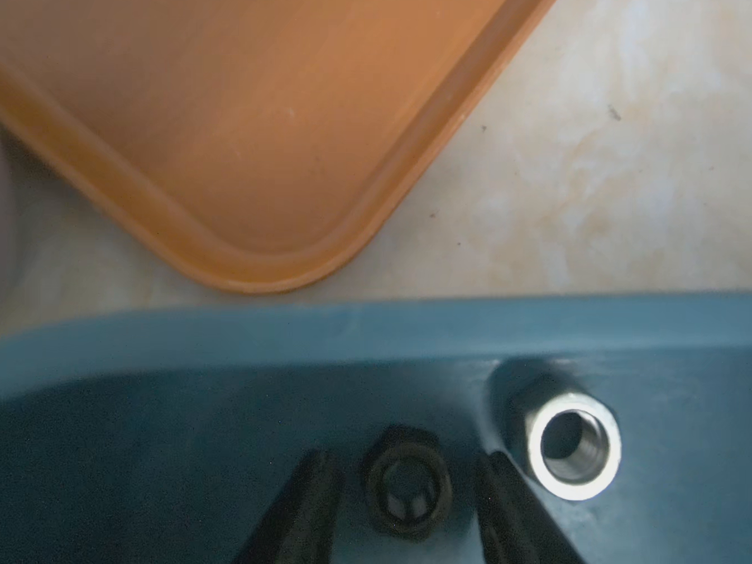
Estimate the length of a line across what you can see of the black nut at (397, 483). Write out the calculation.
Real span ≈ 2.0 cm
Edges: (364, 491), (448, 473)
Span in the image = √((448 - 364)² + (491 - 473)²) = 86 px
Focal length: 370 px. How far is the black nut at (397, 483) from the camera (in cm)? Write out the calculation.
Depth = focal length × real span / span in the image = 370 × 2.0 / 86 = 8.6 cm
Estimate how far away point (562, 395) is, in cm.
9.0
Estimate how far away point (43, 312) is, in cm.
9.3
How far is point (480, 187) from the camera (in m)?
0.10
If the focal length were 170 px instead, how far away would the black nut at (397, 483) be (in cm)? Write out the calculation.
Depth = focal length × real span / span in the image = 170 × 2.0 / 86 = 4.0 cm
